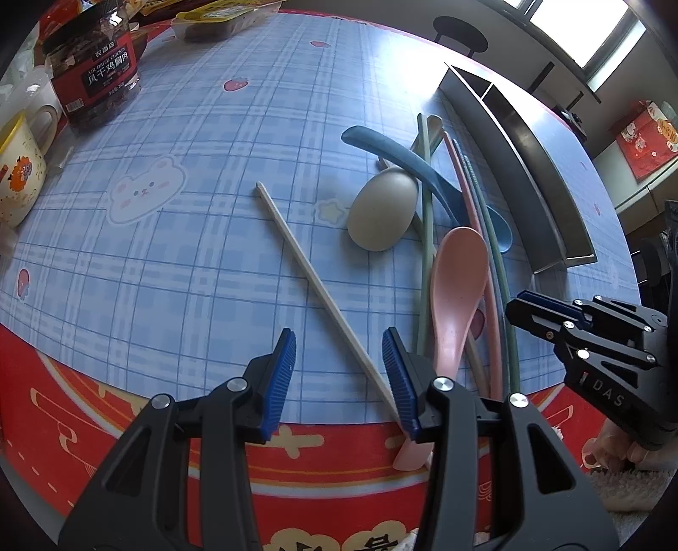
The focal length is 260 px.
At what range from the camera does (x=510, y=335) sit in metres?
0.144

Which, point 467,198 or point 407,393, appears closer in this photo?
point 407,393

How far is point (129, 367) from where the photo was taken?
10.6 centimetres

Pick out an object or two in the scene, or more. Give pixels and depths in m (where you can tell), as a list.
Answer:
- red-labelled jar (98, 76)
- blue spoon (407, 165): 0.155 m
- yellow-rimmed mug (17, 178)
- white chopstick (322, 293): 0.141 m
- pink spoon (458, 288): 0.143 m
- beige spoon (382, 212): 0.150 m

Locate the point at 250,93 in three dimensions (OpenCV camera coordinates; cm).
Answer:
(-8.3, -16.7, 19.2)

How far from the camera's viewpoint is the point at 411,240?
170 millimetres

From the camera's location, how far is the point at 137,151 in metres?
0.150

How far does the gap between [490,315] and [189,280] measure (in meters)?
0.183

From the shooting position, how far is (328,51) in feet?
0.826

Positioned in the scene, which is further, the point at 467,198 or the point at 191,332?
the point at 467,198

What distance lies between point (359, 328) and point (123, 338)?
5.56 inches

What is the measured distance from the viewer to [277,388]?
0.080m

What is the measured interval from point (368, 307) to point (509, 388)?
4.48 inches

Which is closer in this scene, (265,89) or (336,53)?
(265,89)

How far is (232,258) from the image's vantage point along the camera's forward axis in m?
0.141

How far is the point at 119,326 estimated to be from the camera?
0.111 metres

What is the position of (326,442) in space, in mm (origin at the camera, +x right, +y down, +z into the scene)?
(-7, 91, 118)

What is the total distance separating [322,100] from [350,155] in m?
0.078
